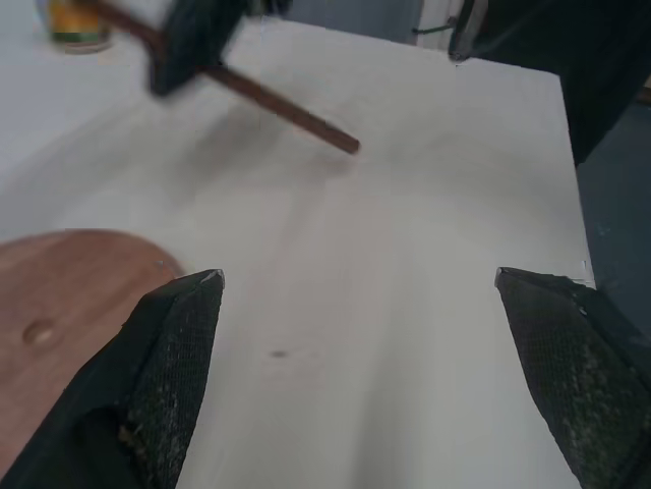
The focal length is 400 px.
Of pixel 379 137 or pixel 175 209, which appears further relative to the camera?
pixel 379 137

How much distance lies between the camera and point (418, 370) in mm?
200

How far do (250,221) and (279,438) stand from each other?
0.143 metres

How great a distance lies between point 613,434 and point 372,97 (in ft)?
1.378

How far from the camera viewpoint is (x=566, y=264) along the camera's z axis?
0.883 ft

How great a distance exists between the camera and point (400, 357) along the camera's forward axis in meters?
0.205

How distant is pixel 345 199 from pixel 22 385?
21.2cm

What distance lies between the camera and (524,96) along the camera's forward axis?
48.0 cm

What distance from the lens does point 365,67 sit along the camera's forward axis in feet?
1.651

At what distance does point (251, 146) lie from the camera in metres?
0.339

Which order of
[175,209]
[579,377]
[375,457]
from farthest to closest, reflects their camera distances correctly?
[175,209]
[375,457]
[579,377]

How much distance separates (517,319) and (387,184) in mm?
233

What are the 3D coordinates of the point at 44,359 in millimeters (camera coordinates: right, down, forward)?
(-125, 51, 176)

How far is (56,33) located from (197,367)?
20.01 inches

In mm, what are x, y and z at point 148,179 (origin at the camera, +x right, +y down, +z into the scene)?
(-131, -47, 293)

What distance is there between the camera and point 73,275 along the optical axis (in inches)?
8.31

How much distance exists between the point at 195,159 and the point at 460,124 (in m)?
0.259

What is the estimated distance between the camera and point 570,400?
2.91 inches

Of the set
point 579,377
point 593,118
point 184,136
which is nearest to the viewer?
point 579,377

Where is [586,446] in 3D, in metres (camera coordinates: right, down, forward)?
(0.045, 0.035, 0.070)

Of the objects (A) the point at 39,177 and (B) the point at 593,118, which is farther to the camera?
(B) the point at 593,118

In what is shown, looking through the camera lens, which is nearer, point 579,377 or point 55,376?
point 579,377

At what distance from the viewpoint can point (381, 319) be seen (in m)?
0.221
